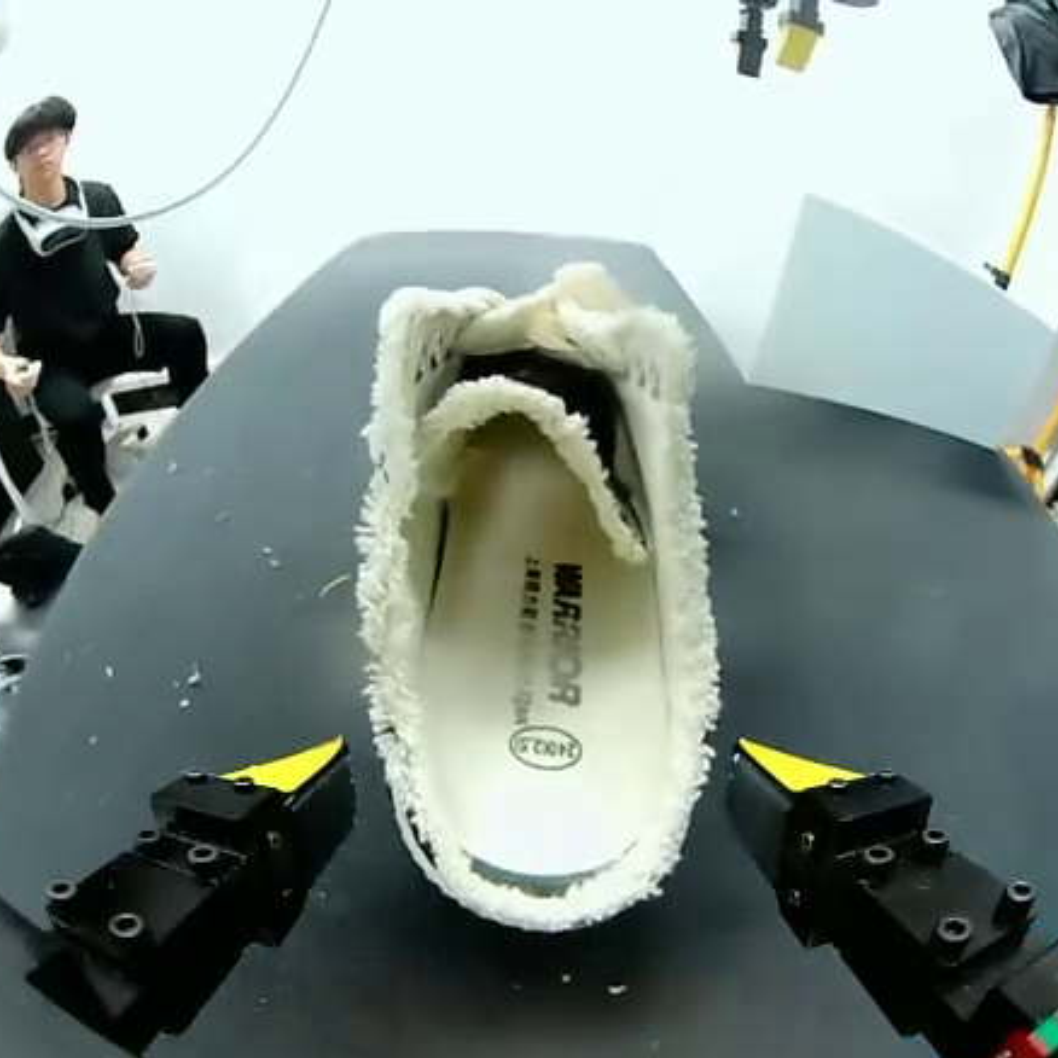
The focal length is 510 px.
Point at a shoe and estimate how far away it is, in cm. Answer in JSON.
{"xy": [530, 537], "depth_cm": 15.8}
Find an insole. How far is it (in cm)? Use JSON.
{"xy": [539, 650], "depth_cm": 13.6}
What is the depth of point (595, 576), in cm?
15.1
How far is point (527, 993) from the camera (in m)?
0.098
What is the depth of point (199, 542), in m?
0.185
